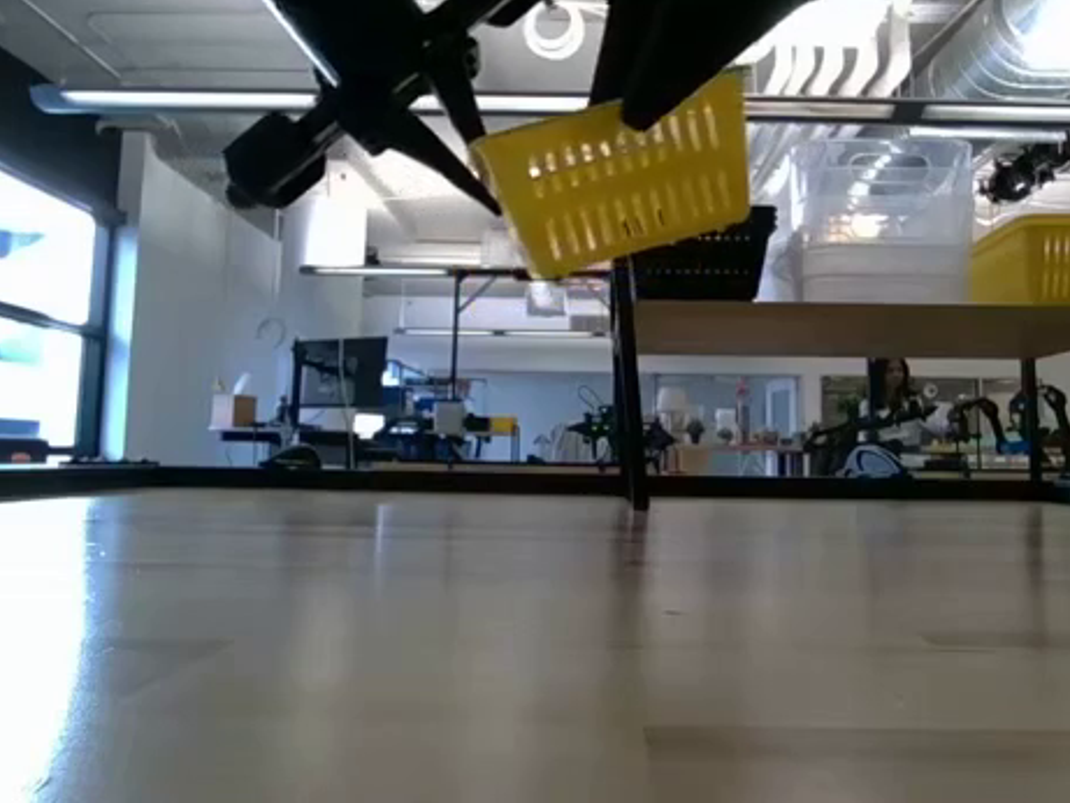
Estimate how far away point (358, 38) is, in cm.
34.9
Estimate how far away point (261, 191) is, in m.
0.352
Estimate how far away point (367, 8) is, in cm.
34.7
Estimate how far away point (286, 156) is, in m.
0.351
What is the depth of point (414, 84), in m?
0.444
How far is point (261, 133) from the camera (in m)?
0.350
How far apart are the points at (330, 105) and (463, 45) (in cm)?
7.4
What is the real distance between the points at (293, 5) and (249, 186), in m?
0.086
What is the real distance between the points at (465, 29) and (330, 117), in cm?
7.9
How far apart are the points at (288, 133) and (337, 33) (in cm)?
5.1
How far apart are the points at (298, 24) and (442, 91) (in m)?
0.074
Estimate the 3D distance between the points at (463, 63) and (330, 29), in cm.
6.2
